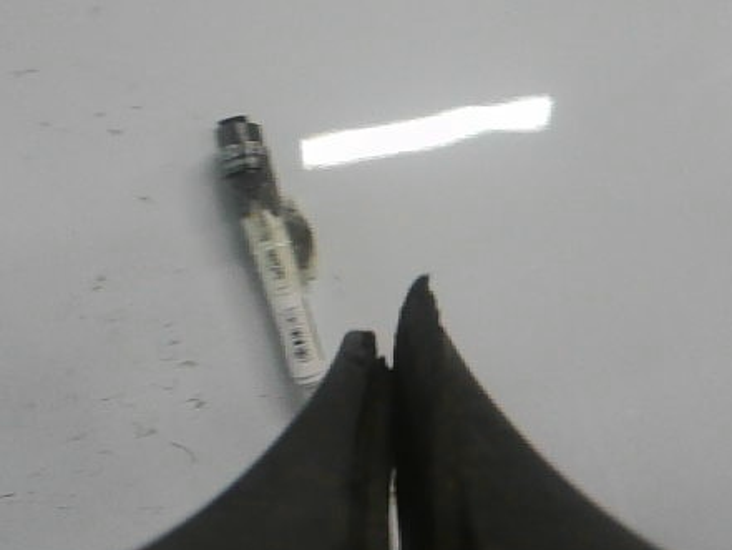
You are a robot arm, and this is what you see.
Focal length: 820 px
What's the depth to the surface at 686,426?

Close to 392 mm.

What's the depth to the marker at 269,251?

Close to 339 mm.

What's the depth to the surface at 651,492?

Close to 392 mm.

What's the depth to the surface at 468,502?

Close to 75 mm.

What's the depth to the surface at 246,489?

Close to 78 mm.

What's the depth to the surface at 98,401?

Close to 361 mm.

